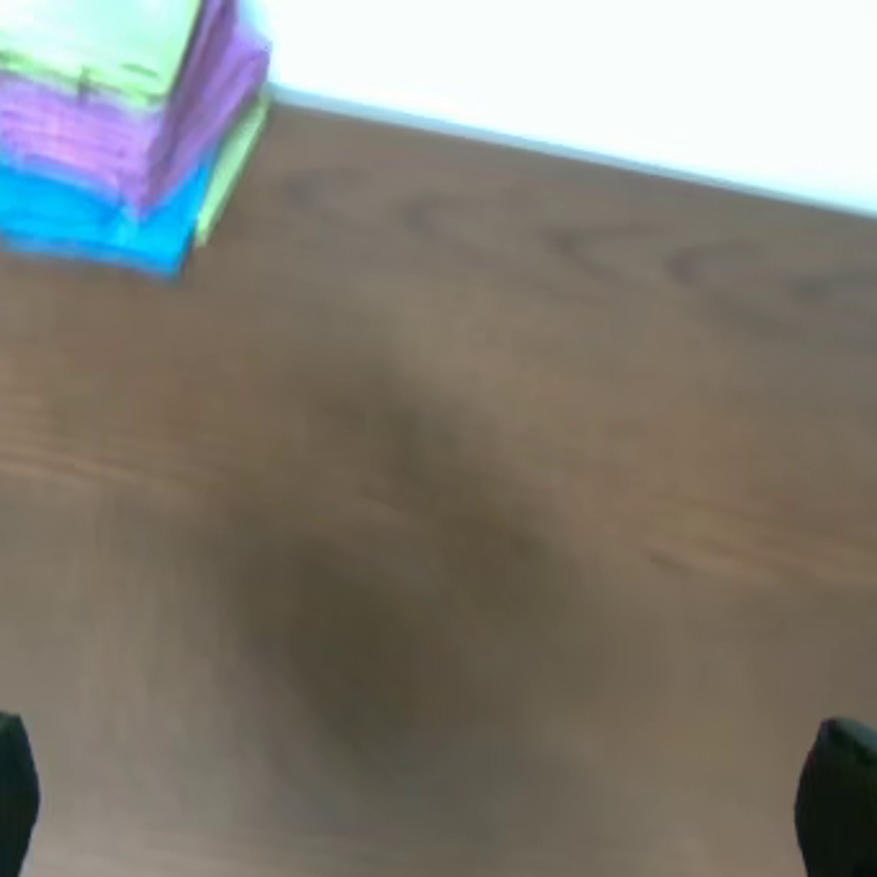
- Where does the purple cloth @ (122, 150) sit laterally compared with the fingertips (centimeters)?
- Left by 15.6cm
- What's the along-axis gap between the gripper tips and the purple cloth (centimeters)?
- 40.8cm
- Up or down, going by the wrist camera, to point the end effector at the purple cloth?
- Up
